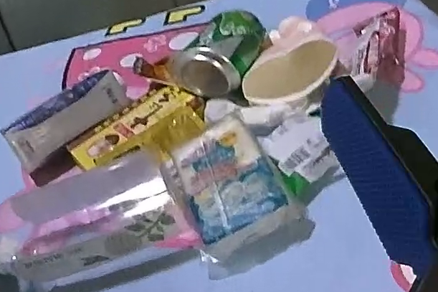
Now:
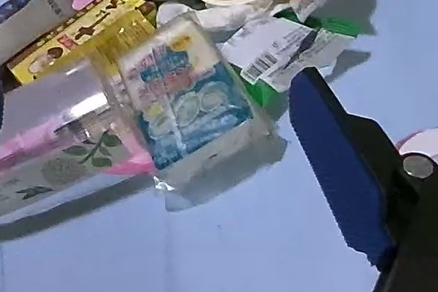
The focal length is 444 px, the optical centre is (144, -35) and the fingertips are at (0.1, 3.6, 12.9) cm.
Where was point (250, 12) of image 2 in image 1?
[288, 111]
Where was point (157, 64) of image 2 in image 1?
[207, 156]
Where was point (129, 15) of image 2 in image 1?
[180, 109]
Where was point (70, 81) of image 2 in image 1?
[127, 166]
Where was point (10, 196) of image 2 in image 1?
[72, 262]
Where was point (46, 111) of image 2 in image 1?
[105, 191]
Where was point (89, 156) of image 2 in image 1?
[146, 232]
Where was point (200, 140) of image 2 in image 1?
[242, 221]
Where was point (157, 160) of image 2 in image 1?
[204, 237]
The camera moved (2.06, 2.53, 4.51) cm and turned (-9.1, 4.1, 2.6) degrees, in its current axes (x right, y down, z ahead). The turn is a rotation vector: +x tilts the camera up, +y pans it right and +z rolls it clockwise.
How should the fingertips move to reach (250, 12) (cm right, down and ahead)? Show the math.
In image 1: (288, 111)
Lens distortion: too large to triangulate
Depth ≈ 31.7 cm
Right of the camera = (x - centre x) * depth / focal length = (250 - 144) * 31.7 / 444 = 7.6 cm
Down from the camera = (y - centre y) * depth / focal length = (12 - (-35)) * 31.7 / 444 = 3.4 cm
From the fingertips = (right, down, depth) - fingertips = (7.6, 3.4, 31.7) - (0.1, 3.6, 12.9) = (7.5, -0.2, 18.8) cm
If I closed now, would that point be between the fingertips? no
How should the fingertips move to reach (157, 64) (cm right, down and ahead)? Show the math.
In image 1: (207, 156)
Lens distortion: too large to triangulate
Depth ≈ 27.5 cm
Right of the camera ≈ 0.8 cm
Down from the camera ≈ 6.3 cm
From the fingertips = (right, down, depth) - fingertips = (0.8, 6.3, 27.5) - (0.1, 3.6, 12.9) = (0.7, 2.7, 14.6) cm
If I closed now, would that point be between the fingertips? no
